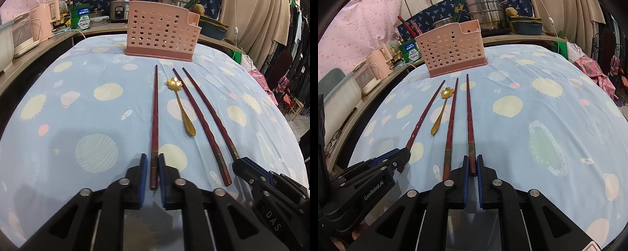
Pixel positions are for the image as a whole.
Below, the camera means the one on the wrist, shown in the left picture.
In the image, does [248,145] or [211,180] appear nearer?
[211,180]

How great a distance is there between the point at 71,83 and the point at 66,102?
55 millimetres

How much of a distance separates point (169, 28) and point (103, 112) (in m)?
0.245

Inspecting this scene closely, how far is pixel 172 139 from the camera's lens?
14.6cm

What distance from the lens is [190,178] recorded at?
11.9cm

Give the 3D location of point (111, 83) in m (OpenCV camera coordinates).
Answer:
(-0.073, -0.072, 0.199)

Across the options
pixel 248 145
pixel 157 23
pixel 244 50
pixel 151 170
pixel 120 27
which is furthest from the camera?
pixel 244 50

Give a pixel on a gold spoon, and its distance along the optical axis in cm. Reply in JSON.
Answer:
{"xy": [181, 104], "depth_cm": 18.7}

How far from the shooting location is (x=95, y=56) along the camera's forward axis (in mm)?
260

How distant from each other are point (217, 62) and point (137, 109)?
364 mm

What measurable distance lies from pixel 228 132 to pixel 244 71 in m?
0.374

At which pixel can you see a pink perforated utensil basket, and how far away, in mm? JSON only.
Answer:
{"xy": [160, 32], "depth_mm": 242}

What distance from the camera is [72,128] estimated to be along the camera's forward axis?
0.135 metres

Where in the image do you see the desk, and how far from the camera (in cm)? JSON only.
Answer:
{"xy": [79, 104], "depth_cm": 16.0}

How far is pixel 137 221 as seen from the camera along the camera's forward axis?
87 mm

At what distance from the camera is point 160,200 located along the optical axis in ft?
0.336

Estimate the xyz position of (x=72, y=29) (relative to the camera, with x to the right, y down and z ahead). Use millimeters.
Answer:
(-476, -562, 467)

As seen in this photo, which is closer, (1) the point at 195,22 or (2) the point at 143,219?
(2) the point at 143,219

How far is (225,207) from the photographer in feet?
0.165

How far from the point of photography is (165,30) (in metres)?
0.244
